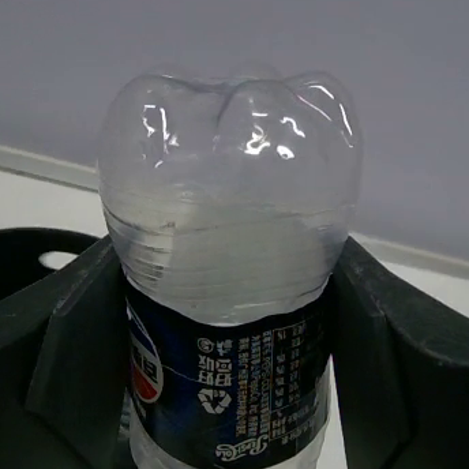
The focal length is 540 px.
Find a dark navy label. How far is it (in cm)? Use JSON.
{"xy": [231, 400], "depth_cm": 11.3}
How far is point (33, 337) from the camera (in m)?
0.08
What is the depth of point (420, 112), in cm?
58.4
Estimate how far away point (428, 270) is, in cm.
75.8
